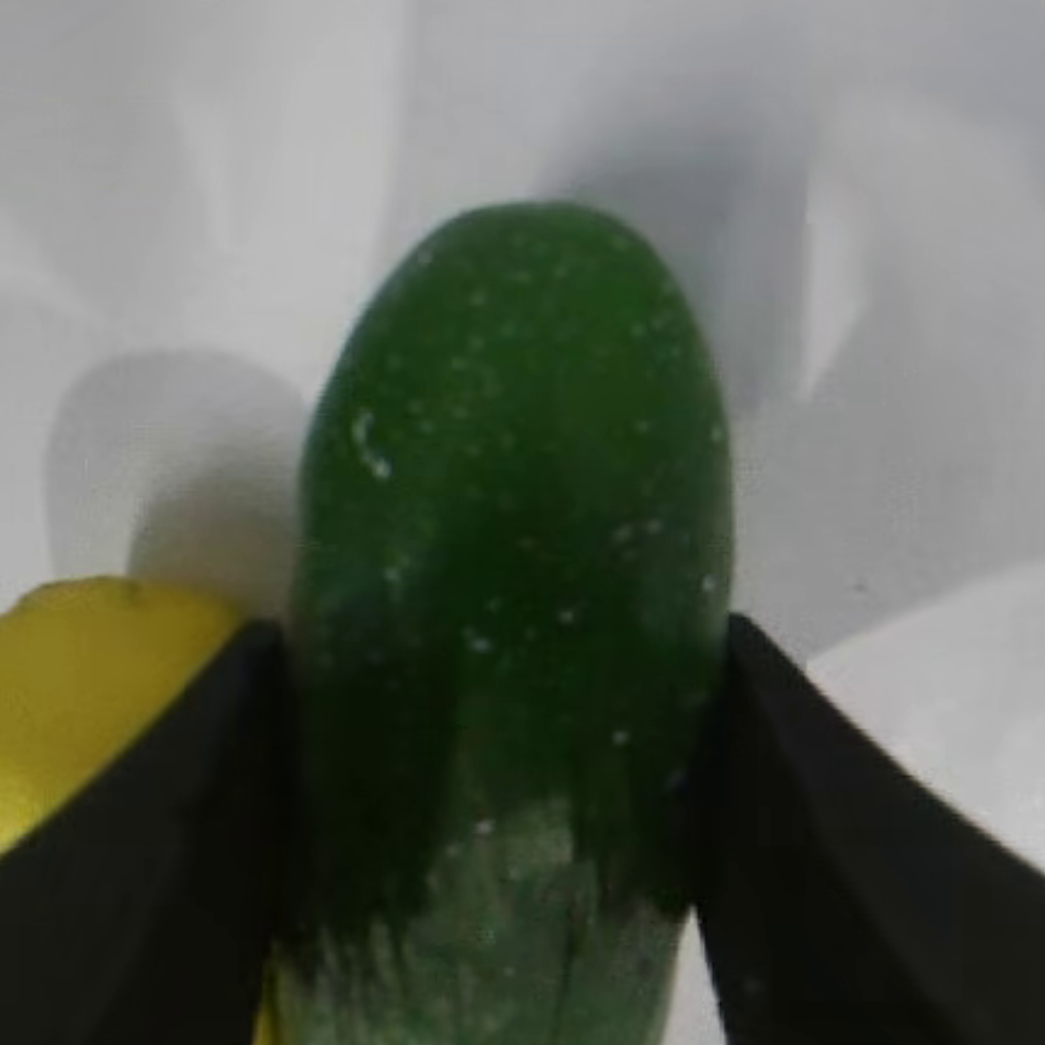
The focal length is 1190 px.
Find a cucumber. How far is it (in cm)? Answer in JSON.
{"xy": [509, 599], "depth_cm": 9.3}
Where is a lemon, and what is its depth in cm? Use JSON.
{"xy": [49, 688], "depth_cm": 13.2}
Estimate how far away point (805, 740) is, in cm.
9.2
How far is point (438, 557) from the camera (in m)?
0.093
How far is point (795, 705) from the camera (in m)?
0.097
